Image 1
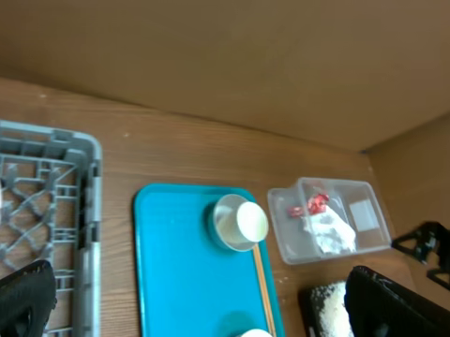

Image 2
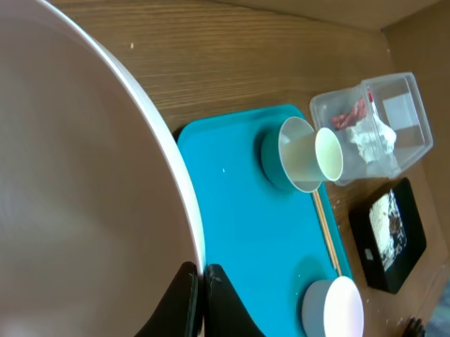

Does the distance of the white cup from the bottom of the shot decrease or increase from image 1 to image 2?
Increase
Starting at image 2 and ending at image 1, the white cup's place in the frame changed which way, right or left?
Left
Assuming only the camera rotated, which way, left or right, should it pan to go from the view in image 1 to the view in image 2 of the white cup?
Left
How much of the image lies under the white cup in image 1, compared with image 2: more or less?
Less
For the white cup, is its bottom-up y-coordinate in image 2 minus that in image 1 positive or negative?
Positive
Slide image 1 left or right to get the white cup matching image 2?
Right
